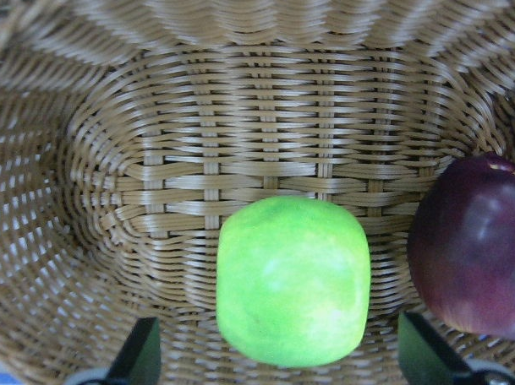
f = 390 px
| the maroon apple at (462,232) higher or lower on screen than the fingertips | higher |
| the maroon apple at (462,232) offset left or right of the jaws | right: 8.8 centimetres |
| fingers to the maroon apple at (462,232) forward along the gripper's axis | 2.6 centimetres |
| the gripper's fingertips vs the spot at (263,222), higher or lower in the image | lower |
